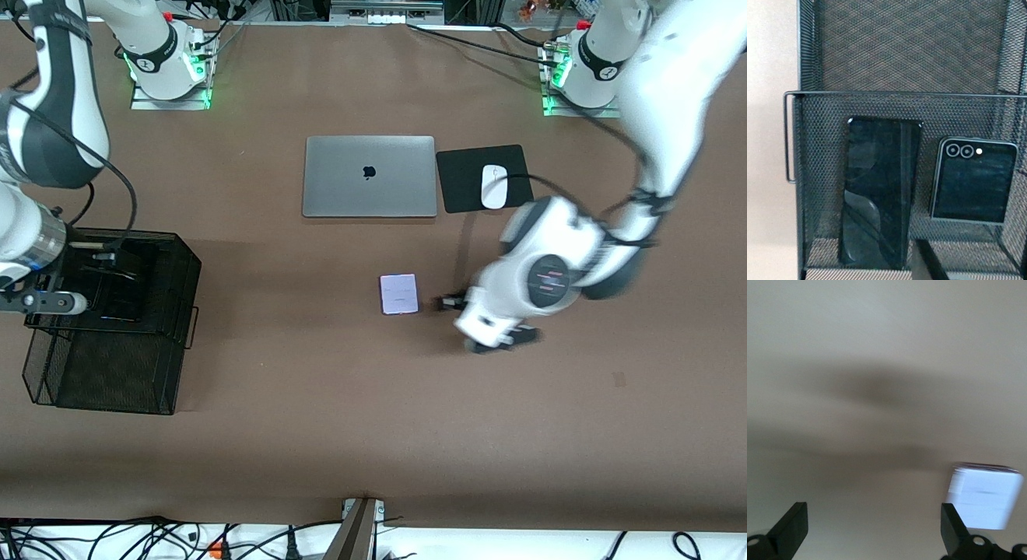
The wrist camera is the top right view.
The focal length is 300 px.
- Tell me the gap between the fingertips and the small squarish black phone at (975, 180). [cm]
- The distance from the fingertips to the small squarish black phone at (975, 180) is 17.9 cm.
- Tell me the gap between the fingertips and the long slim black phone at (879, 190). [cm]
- The distance from the fingertips to the long slim black phone at (879, 190) is 13.1 cm.
